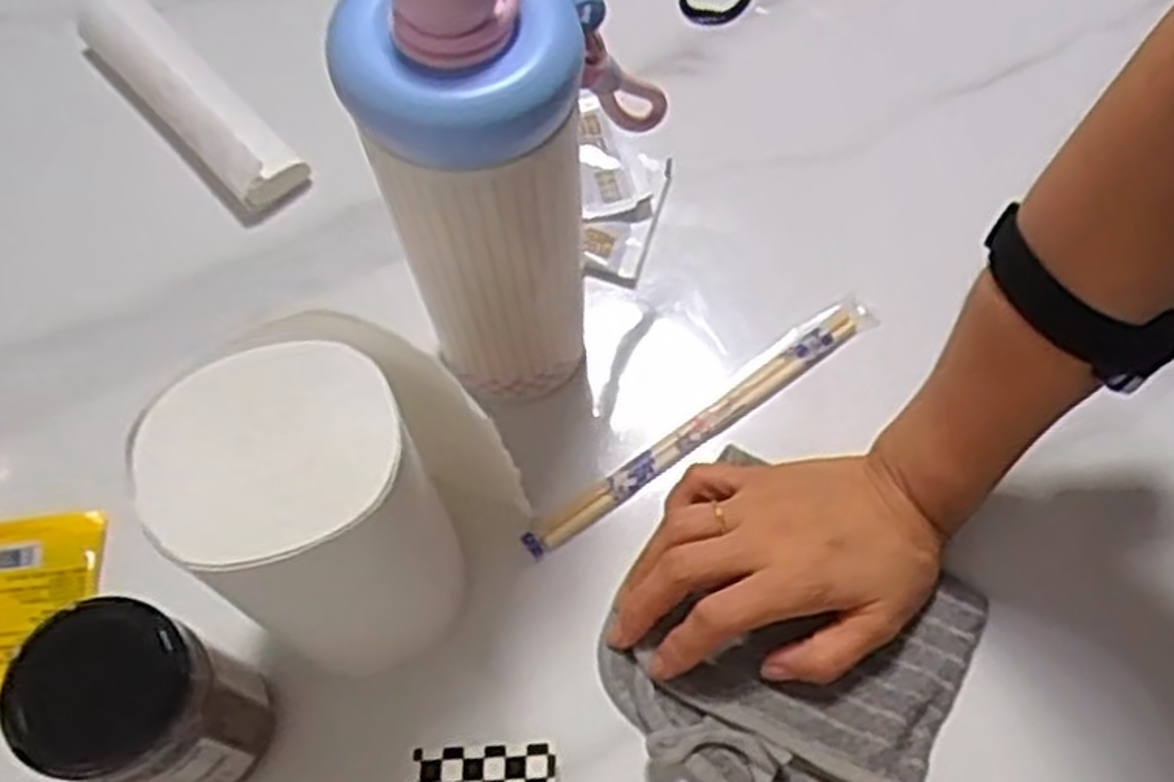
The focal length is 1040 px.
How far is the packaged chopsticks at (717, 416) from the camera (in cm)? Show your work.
Edges: (530, 554), (860, 306)
Actual span ≈ 20.0 cm
Span in the image = sqrt((860 - 530)^2 + (554 - 306)^2) = 413 px
Distance = focal length * actual span / span in the image = 1040 * 20.0 / 413 = 50.4 cm
